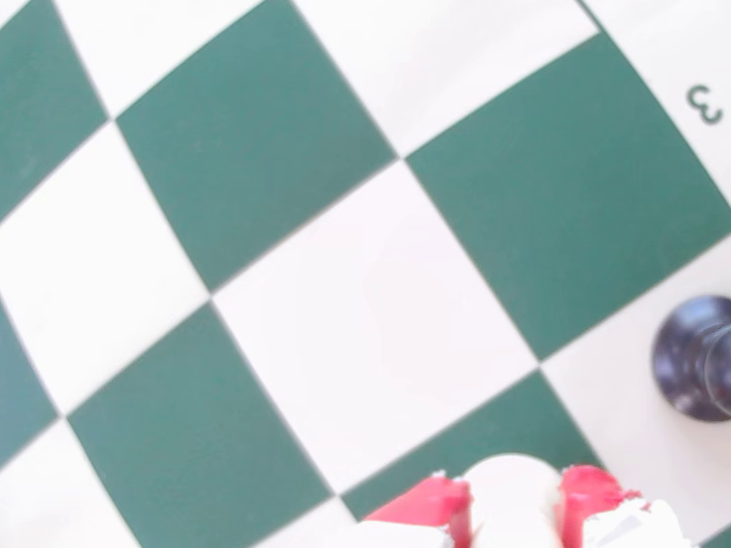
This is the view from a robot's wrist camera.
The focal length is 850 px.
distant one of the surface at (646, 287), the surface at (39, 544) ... surface at (39, 544)
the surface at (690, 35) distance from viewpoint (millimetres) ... 116
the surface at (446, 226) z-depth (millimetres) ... 124
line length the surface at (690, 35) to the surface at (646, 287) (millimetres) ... 40
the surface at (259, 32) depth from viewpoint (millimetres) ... 131
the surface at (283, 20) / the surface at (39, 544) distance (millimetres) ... 103
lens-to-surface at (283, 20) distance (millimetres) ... 130
